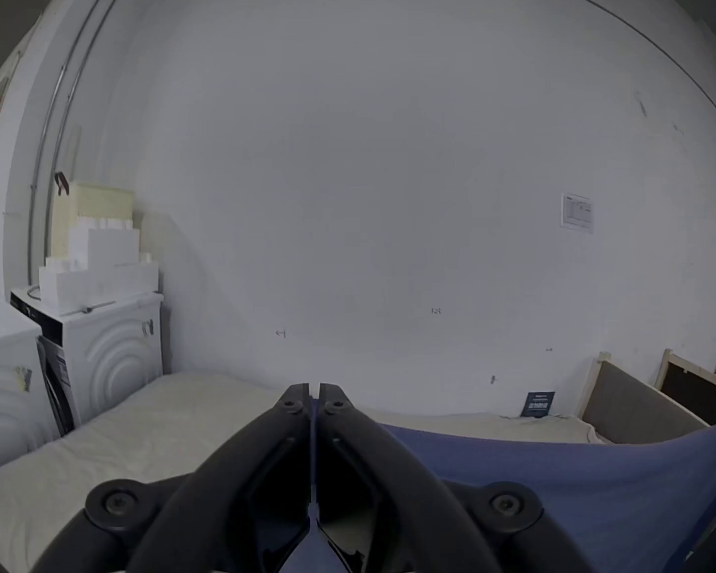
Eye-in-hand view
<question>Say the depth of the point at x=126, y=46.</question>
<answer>Approx. 99.6 cm.</answer>
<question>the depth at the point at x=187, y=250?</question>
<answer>Approx. 119.8 cm.</answer>
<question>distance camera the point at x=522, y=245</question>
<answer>Approx. 107.5 cm.</answer>
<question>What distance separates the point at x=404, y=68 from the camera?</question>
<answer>Approx. 101.2 cm.</answer>
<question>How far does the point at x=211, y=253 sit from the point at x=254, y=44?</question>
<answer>Approx. 114.9 cm.</answer>
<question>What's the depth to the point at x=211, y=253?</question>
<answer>Approx. 118.8 cm.</answer>
